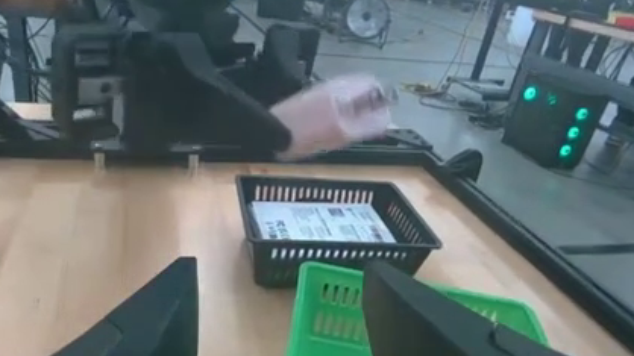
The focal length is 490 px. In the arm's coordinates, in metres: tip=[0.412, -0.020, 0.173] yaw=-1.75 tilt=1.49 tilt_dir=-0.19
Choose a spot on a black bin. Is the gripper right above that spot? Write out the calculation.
Black bin: pixel (337, 223)
Spot straight below the gripper: below the image
Error right in the image ≈ 0.077 m
Error up in the image ≈ 0.291 m
Image right, in the arm's axes = (cos(yaw), sin(yaw)) = (cos(-1.75), sin(-1.75)) = (-0.178, -0.984)
Image up, in the arm's axes = (-sin(yaw), cos(yaw)) = (0.984, -0.178)
Move = error right * image right + error up * image up = 0.077 * (-0.178, -0.984) + 0.291 * (0.984, -0.178) = (0.273, -0.128) m
Goal = tip + move = (0.412, -0.020) + (0.273, -0.128) = (0.685, -0.148) m
Length of the move = sqrt(0.273^2 + (-0.128)^2) = 0.302 m
Lined up (within 0.02 m)? 0.302 >= 0.02, so no
